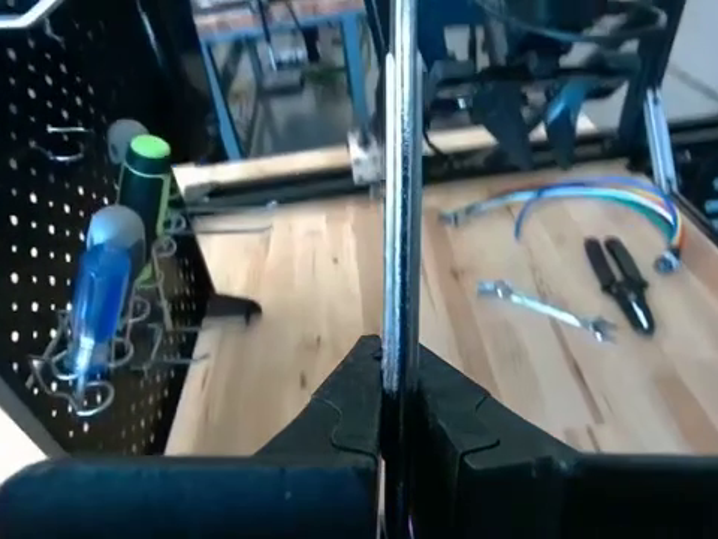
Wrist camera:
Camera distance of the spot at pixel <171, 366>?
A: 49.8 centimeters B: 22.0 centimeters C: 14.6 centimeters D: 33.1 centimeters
A

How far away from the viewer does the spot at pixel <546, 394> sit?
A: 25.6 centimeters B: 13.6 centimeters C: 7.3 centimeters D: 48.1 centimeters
D

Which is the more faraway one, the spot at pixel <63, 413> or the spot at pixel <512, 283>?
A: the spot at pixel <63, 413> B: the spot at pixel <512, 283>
B

